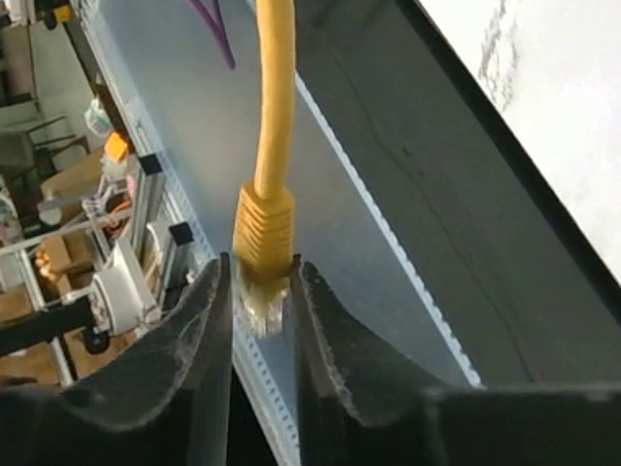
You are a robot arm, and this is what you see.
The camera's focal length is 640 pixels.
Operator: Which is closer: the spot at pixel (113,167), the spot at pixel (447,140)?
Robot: the spot at pixel (447,140)
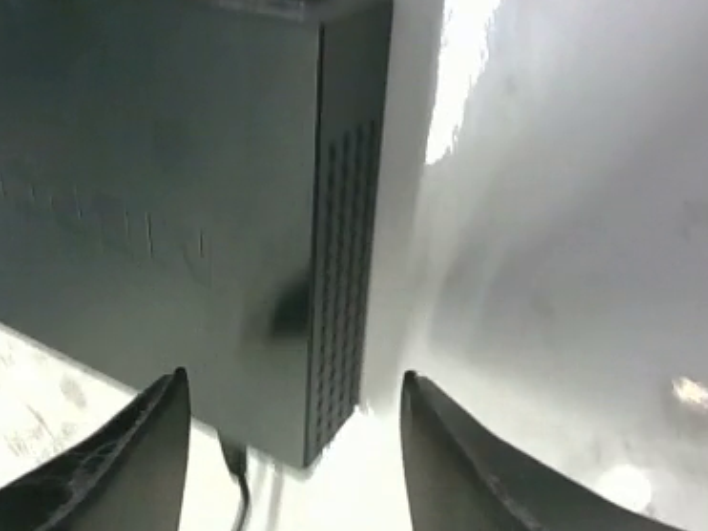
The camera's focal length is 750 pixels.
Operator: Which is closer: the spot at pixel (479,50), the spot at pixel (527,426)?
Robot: the spot at pixel (479,50)
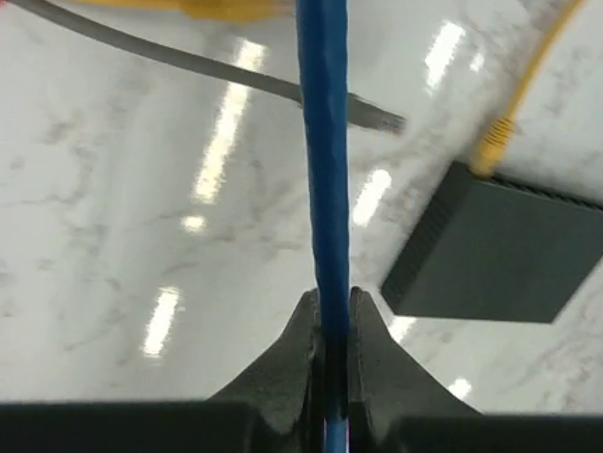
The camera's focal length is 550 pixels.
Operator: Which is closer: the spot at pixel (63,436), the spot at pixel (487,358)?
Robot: the spot at pixel (63,436)
